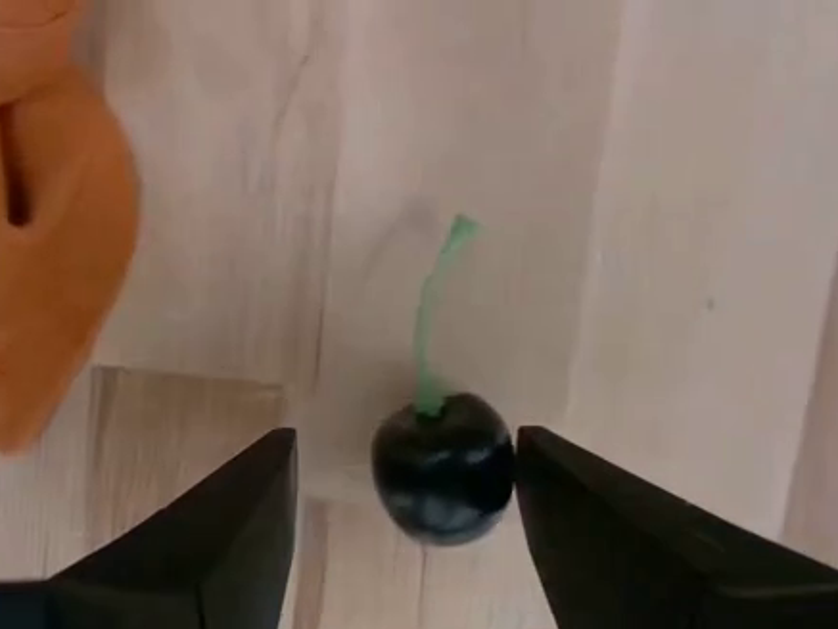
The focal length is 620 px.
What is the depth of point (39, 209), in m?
0.098
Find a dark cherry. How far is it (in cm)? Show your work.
Pixel: (443, 453)
Endpoints: (378, 488), (512, 455)
Size in pixels = sqrt((512 - 378)**2 + (488 - 455)**2) = 138 px
Real size ~ 2.3 cm
Depth = focal length * real size / size in pixels = 620 * 2.3 / 138 = 10.3 cm
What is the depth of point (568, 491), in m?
0.084
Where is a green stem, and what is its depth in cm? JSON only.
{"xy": [430, 392], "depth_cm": 11.8}
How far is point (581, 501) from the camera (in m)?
0.080
